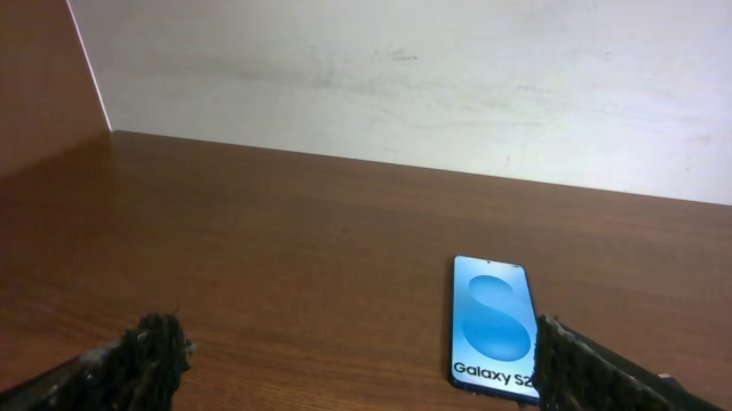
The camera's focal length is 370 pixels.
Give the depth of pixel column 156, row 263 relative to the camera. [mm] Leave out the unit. 371
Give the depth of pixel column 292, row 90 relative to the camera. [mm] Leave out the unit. 597
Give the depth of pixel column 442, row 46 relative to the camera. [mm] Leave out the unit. 532
